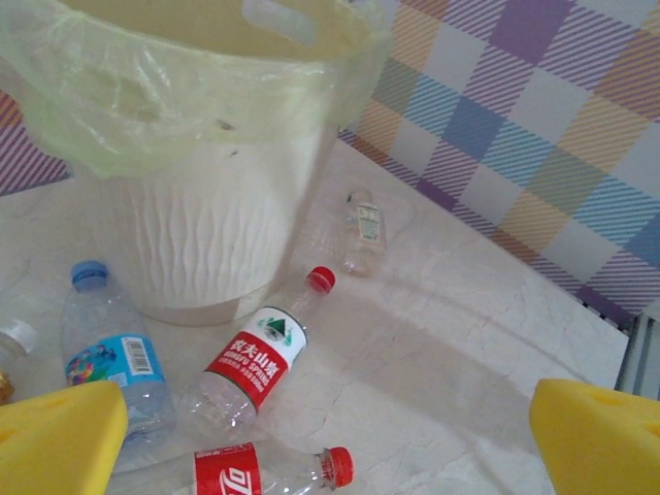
How far away does the red-label bottle seen at (253,361) sit from the point where this was shot?
36 cm
Where along the depth axis is the spot at pixel (54,220), counting from the camera?
49 cm
Depth reading at the spot at pixel (322,237)?
59 cm
What's the distance to the spot at pixel (475,170) from the camera position?
74 cm
